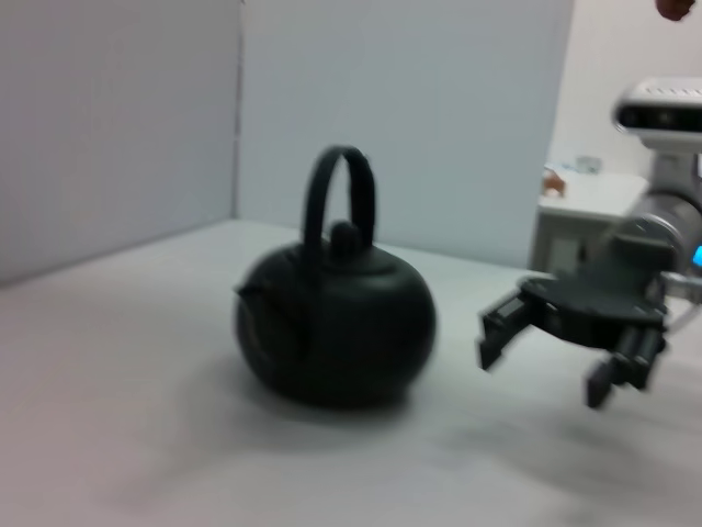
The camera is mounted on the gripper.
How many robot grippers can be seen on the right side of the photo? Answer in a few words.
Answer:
One gripper
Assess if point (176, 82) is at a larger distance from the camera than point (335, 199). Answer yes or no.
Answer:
no
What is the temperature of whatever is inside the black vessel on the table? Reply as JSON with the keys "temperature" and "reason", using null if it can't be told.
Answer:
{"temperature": null, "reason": "The photo can't show the temperature of what is inside the vessel, or whether it holds anything."}
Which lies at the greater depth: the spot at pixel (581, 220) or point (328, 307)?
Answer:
the spot at pixel (581, 220)
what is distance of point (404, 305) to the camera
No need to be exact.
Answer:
402 mm
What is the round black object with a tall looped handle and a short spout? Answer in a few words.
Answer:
A kettle or teapot
